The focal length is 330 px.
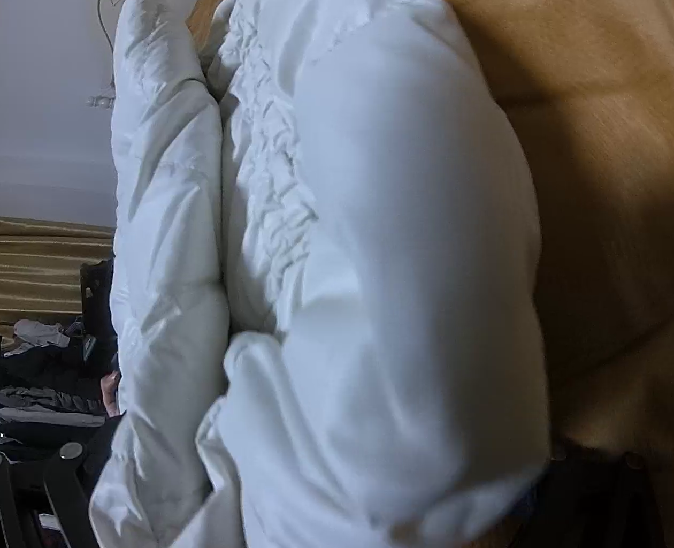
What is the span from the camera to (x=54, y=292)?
1311 millimetres

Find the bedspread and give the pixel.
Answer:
[638,201]

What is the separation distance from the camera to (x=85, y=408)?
0.97 meters

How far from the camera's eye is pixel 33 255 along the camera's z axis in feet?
4.23

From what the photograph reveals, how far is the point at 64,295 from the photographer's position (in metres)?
1.34

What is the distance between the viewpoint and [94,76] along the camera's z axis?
1145 mm

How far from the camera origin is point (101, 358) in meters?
0.27

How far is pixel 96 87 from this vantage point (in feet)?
3.94

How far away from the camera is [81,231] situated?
151.5cm

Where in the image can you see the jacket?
(370, 255)
